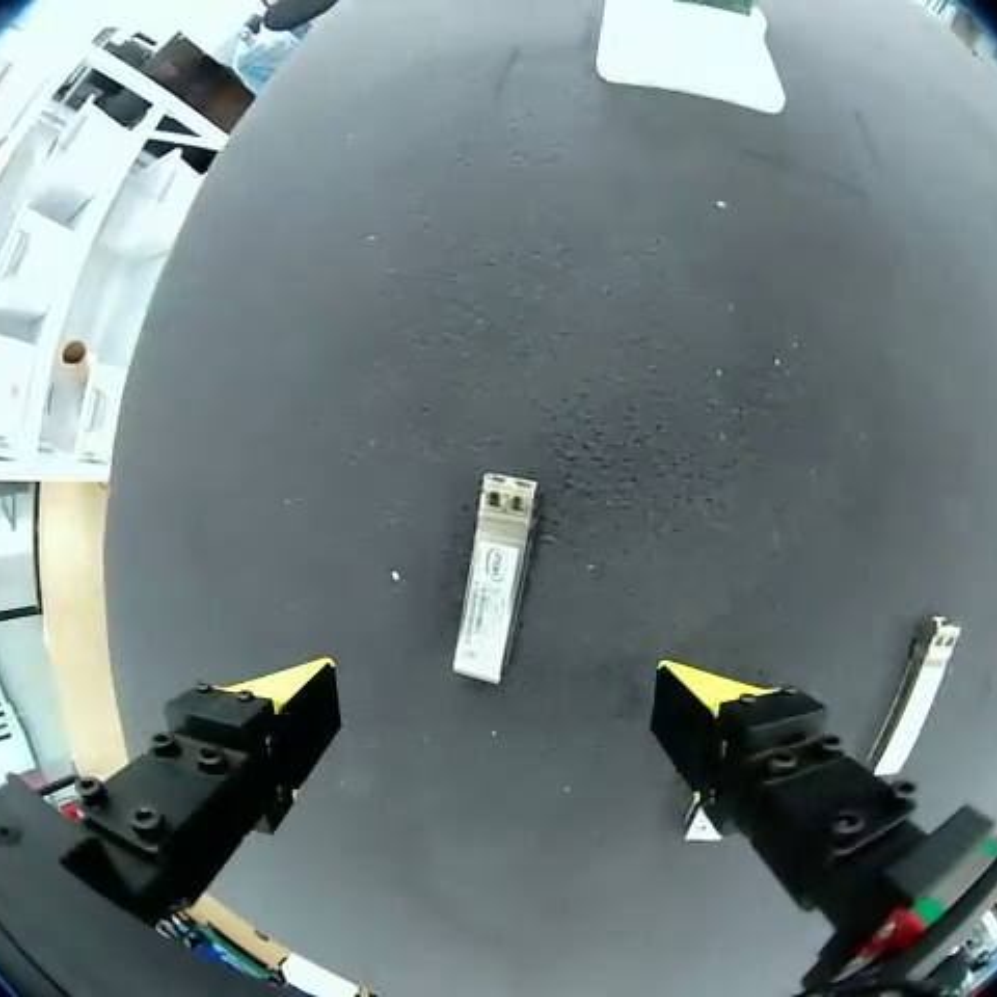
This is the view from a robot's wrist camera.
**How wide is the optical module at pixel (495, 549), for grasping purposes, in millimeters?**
15 mm

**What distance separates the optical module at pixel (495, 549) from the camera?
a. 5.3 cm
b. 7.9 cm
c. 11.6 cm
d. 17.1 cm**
c

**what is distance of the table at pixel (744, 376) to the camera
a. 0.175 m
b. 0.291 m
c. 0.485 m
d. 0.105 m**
d

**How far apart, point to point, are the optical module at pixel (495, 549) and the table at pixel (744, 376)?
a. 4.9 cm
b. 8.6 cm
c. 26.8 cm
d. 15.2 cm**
b

